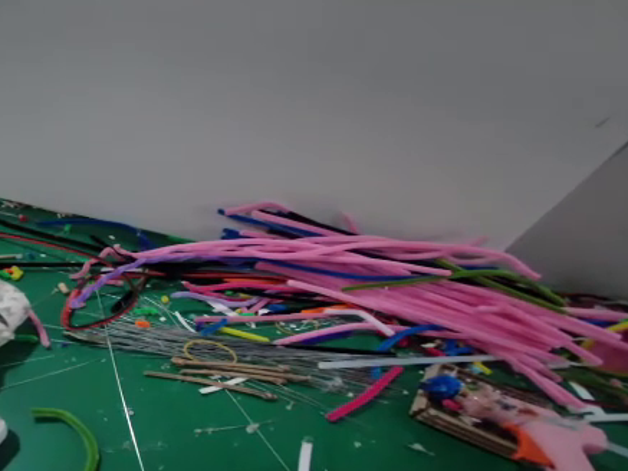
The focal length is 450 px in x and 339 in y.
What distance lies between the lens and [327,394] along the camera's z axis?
363mm

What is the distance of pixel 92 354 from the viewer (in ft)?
1.035

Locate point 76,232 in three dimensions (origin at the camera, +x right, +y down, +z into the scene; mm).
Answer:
(-272, -16, 503)

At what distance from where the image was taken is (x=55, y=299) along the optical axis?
0.370 meters

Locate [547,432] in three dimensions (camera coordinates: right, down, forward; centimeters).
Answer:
(16.6, 18.9, 35.4)

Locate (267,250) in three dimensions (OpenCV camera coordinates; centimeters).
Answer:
(-4.7, 1.9, 49.7)

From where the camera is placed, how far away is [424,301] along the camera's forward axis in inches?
19.77

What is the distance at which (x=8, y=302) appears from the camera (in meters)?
0.301

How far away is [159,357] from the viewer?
0.338m

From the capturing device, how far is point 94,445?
23.4 cm

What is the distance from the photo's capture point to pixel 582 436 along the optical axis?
363 millimetres

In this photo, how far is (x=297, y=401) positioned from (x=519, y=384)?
0.764 ft

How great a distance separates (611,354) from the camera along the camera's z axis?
550 millimetres
